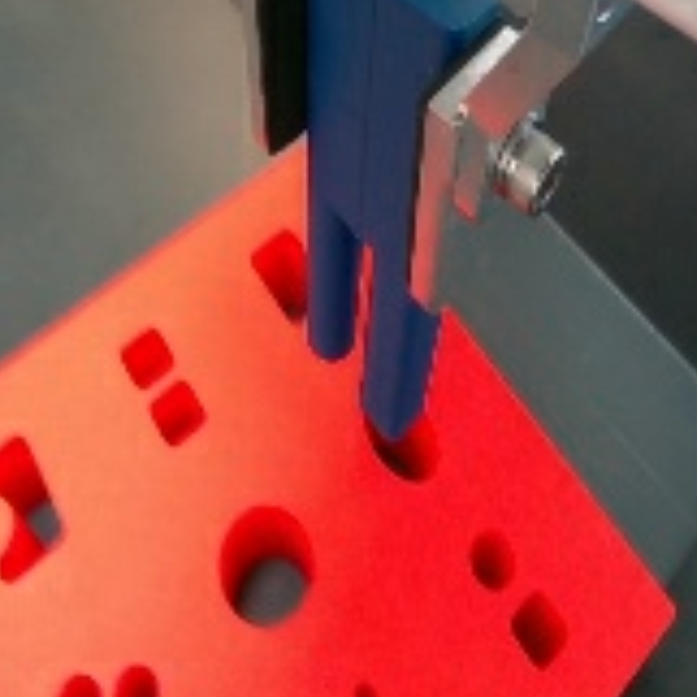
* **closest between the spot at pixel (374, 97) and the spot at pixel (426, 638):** the spot at pixel (374, 97)
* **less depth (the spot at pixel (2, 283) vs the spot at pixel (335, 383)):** the spot at pixel (335, 383)
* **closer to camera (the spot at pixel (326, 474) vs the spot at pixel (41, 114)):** the spot at pixel (326, 474)
